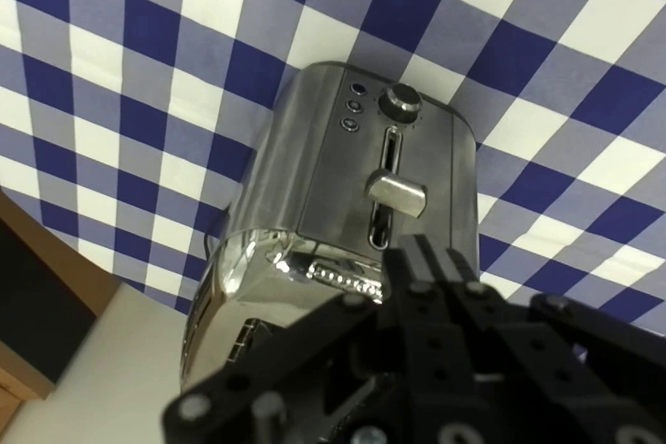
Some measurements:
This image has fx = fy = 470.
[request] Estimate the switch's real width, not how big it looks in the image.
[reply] That'd be about 16 millimetres.
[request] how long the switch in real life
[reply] Probably 32 millimetres.
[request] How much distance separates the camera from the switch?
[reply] Depth: 240 millimetres.
